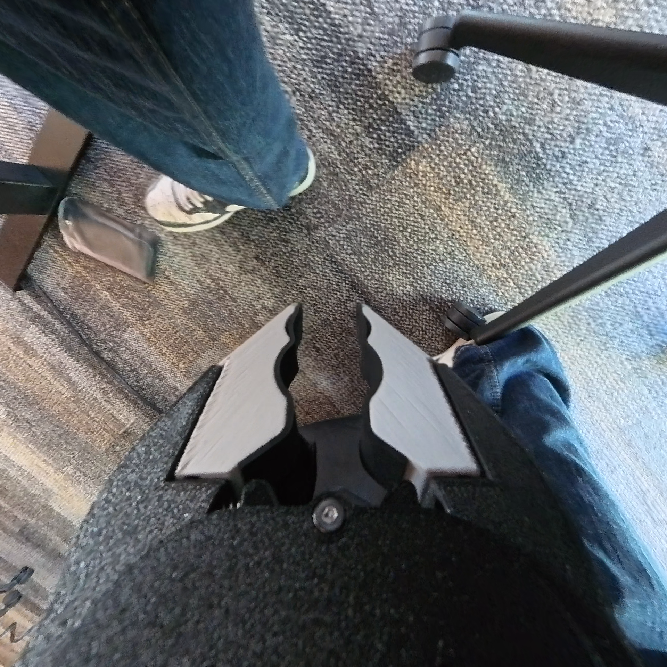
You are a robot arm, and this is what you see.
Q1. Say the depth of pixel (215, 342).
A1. ~64.9 cm

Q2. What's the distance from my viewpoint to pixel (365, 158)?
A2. ~45.4 cm

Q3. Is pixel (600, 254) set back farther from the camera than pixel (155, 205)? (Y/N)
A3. N

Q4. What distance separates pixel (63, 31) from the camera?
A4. ~13.0 cm

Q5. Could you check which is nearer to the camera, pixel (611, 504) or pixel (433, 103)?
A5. pixel (611, 504)

